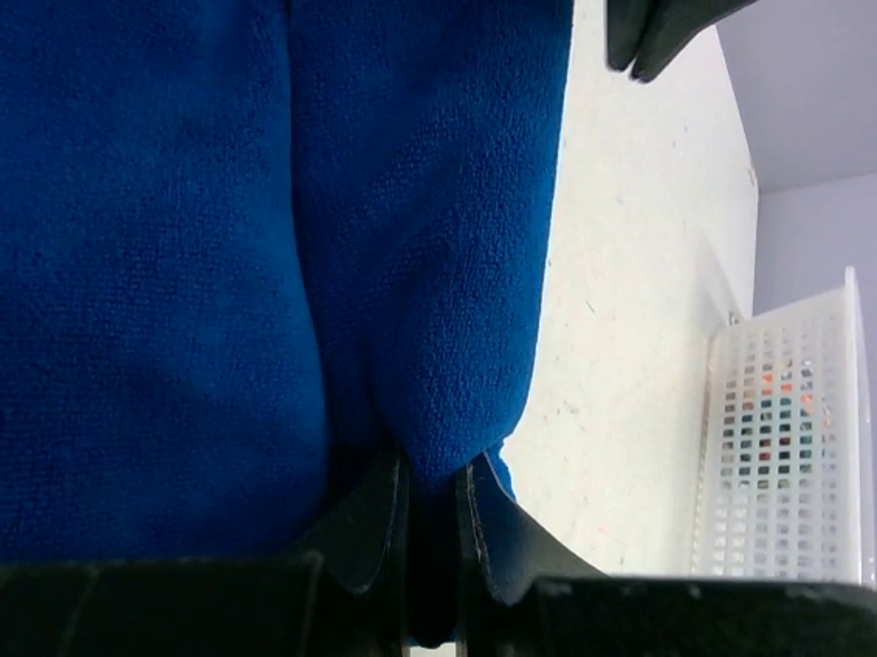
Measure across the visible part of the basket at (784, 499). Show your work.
Real span ≈ 11.0 cm
Edges: (707, 426), (868, 426)
Span in pixels = 868 − 707 = 161 px
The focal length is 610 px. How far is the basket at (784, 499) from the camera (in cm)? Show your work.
Distance = focal length × real span / span in pixels = 610 × 11.0 / 161 = 41.7 cm
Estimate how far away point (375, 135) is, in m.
0.141
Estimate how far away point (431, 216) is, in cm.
13.0
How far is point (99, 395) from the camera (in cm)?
10.9
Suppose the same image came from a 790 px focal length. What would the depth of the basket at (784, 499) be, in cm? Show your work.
Distance = focal length × real span / span in pixels = 790 × 11.0 / 161 = 54.0 cm
